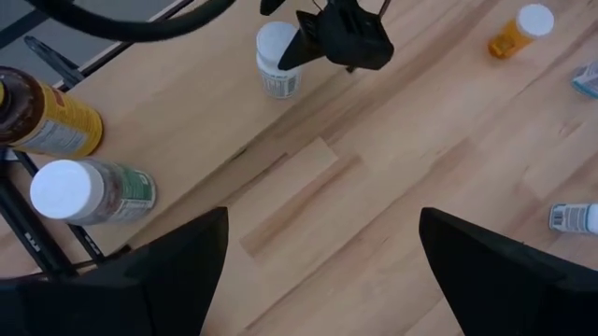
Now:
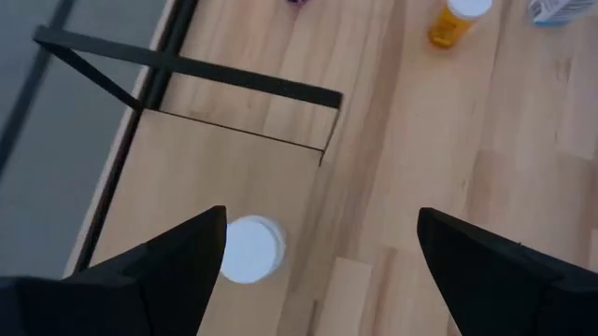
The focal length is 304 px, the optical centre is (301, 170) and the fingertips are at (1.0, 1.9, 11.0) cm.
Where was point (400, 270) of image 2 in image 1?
[354, 174]
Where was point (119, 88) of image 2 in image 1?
out of view
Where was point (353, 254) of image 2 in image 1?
[332, 141]
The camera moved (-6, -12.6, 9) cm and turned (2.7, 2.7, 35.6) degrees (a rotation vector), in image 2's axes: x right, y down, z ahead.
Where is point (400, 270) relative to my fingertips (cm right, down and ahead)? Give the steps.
In image 1: (354, 174)
Lens distortion: small
Without the rotation = (354, 174) rotated by (-2.7, -2.7, -35.6) degrees = (337, 160)
Shift in y = 160 − 270 = -110 px
Pixels from centre = 160 − 170 = -10 px
Depth = (focal length × move down − pixels from centre × move ahead) ÷ shift = (304 × (-12.6) − (-10) × 9) ÷ (-110) = (-3830.4 − (-90)) ÷ (-110) = -3740.4 ÷ (-110) = 34.0 cm
Right of the camera = (x − centre x) × depth ÷ focal length = (400 − 301) × 34.0 ÷ 304 = 11.1 cm
Down from the camera = (y − centre y) × depth ÷ focal length = (270 − 170) × 34.0 ÷ 304 = 11.2 cm
From the fingertips = (right, down, depth) − fingertips = (11.1, 11.2, 34.0) − (1.0, 1.9, 11.0) = (10.1, 9.3, 23.0) cm
Between the fingers? no
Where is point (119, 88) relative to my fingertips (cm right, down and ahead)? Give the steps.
In image 1: out of view, so can't triangulate
Estimated depth ≈ 27.8 cm
Right of the camera ≈ -16.9 cm
Down from the camera ≈ -7.7 cm
From the fingertips = (right, down, depth) − fingertips = (-16.9, -7.7, 27.8) − (1.0, 1.9, 11.0) = (-17.9, -9.6, 16.8) cm
Between the fingers? no
